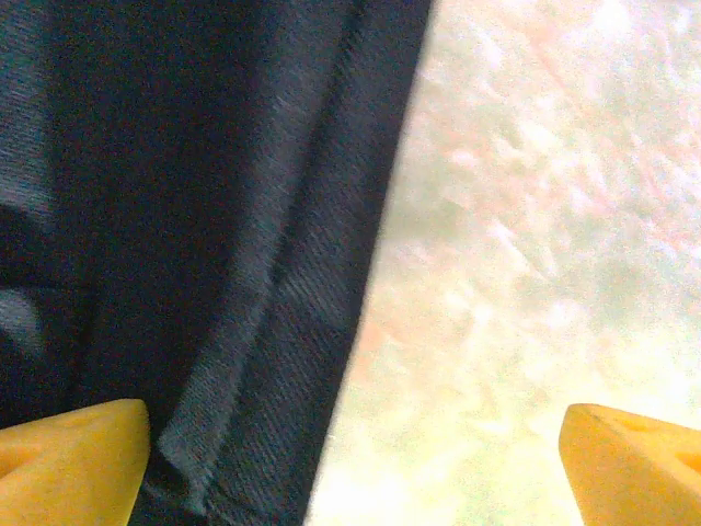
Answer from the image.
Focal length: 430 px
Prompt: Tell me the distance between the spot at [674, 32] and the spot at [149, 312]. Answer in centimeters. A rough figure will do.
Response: They're about 28 cm apart.

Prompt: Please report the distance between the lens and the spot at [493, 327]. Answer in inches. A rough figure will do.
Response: The depth is 7 in.

